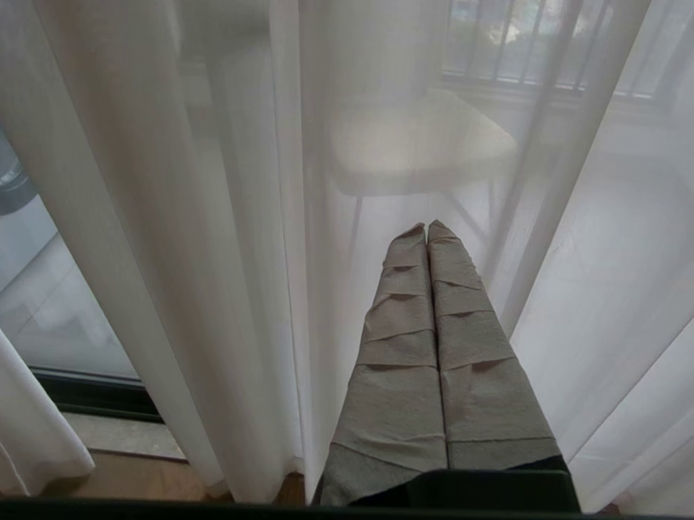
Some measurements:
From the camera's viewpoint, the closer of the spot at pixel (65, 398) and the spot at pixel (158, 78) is the spot at pixel (158, 78).
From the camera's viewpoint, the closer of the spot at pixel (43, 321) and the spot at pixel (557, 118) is the spot at pixel (557, 118).
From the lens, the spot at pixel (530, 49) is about 40.0 cm away.
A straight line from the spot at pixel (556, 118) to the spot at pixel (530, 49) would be 7.2 cm long.
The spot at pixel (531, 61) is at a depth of 40.6 cm.
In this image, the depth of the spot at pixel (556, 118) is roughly 43.4 cm.
